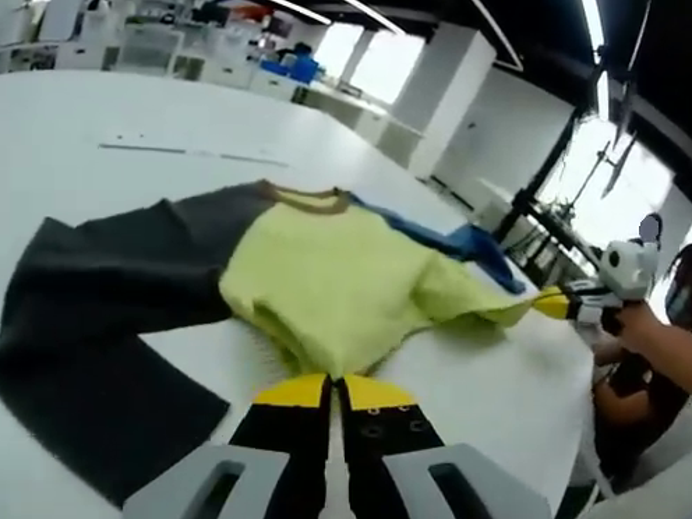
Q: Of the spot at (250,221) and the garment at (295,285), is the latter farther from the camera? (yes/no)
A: no
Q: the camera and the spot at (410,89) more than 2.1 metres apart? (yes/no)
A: yes
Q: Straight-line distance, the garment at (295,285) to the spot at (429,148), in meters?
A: 4.31
